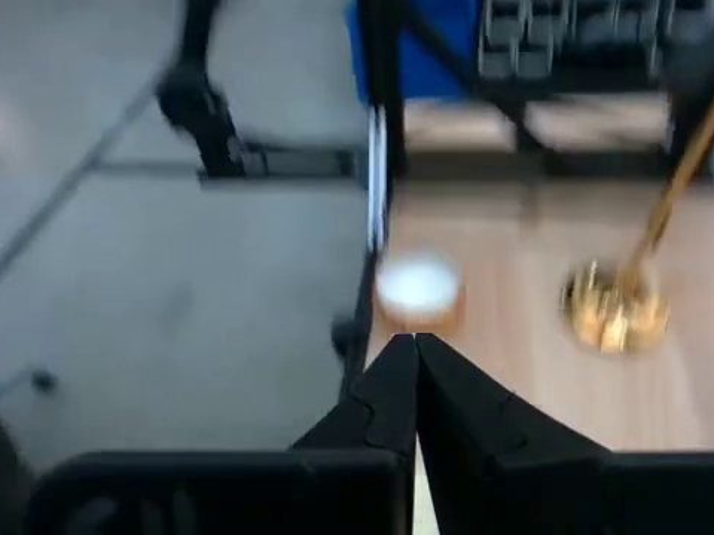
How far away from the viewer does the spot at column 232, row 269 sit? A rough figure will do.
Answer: 161 cm
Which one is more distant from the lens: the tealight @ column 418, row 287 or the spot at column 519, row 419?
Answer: The tealight @ column 418, row 287
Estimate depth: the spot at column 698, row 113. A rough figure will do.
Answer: 53 cm
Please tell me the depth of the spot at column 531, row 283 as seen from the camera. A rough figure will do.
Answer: 33 cm
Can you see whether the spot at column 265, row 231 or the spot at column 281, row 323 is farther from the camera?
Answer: The spot at column 265, row 231
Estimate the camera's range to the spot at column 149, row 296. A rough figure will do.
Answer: 157 cm
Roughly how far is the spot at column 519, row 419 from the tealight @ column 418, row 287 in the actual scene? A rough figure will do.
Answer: 24 cm
